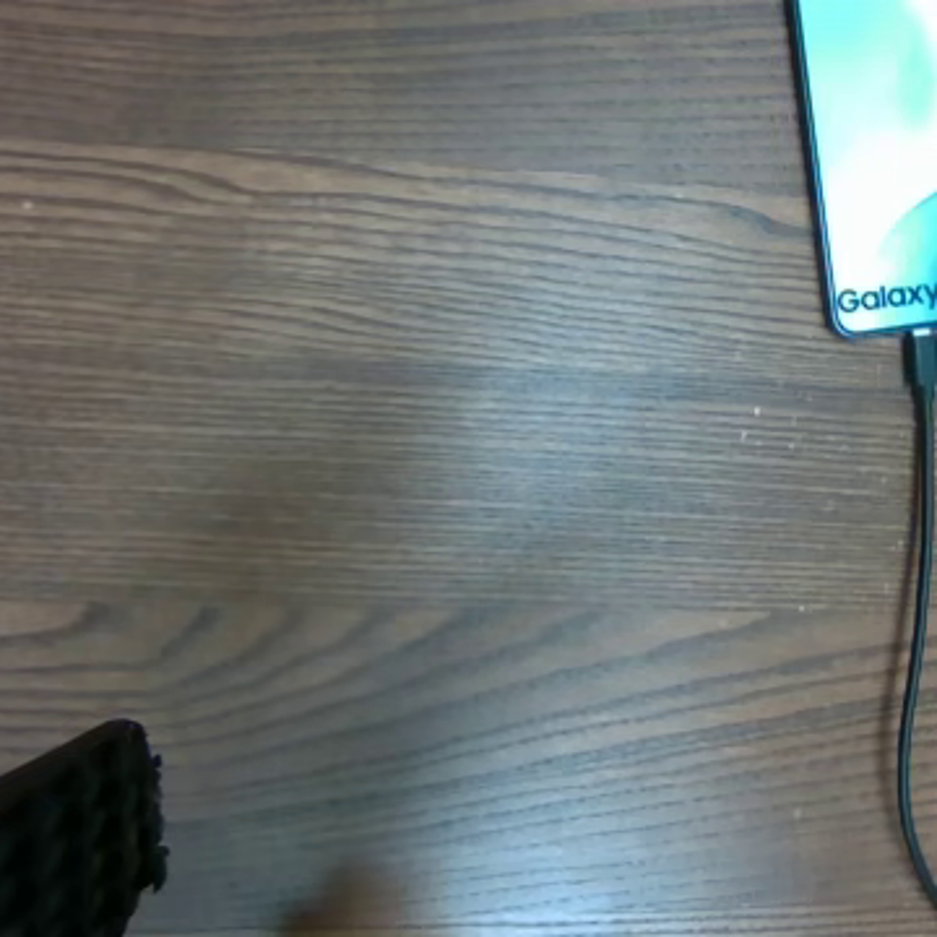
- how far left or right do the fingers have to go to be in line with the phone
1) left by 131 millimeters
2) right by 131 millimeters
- 2
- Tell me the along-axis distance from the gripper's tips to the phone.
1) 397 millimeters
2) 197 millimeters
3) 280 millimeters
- 3
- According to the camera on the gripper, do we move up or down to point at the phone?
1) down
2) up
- 2
